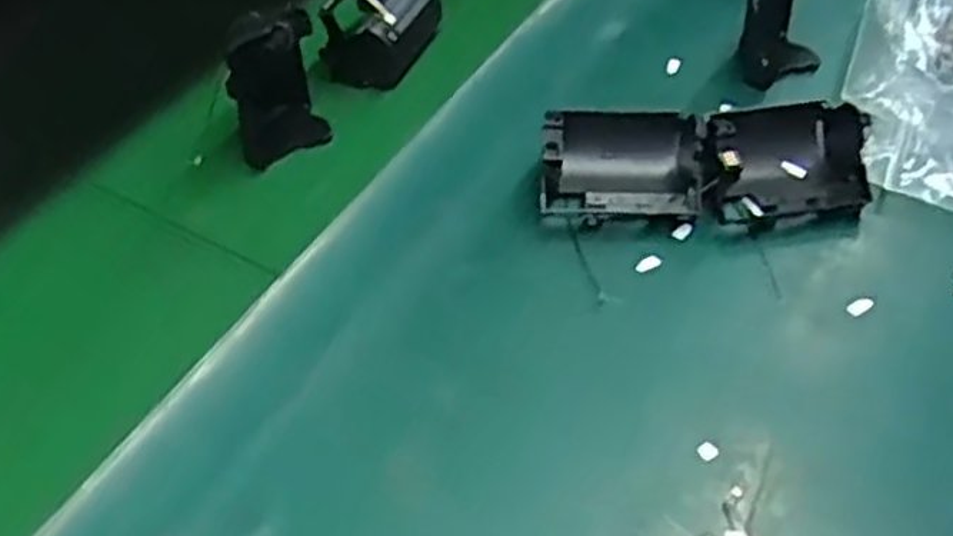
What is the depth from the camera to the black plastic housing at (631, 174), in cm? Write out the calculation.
Edge pixels: (540, 167), (704, 167)
True size across the line of sight ≈ 7.4 cm
Apparent size = 704 - 540 = 164 px
Focal length ≈ 1000 px
Depth = focal length · true size / apparent size = 1000 · 7.4 / 164 = 45.1 cm
